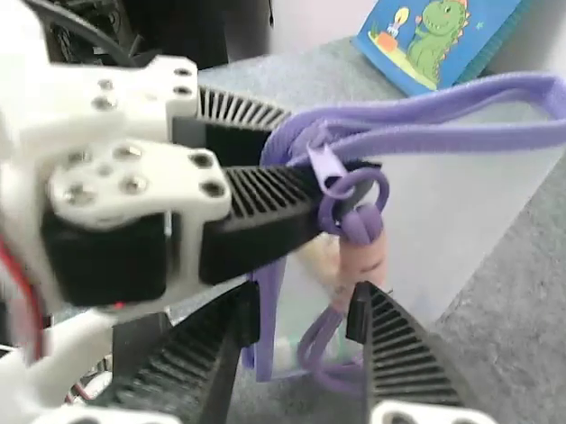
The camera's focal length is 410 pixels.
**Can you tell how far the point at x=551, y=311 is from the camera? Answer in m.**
0.309 m.

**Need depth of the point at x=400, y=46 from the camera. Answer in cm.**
54.6 cm.

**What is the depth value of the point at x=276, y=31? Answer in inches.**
50.7 in.

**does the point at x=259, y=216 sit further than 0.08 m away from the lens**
Yep.

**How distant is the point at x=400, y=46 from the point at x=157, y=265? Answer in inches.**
21.3 in.

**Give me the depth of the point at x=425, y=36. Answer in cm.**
51.9 cm.

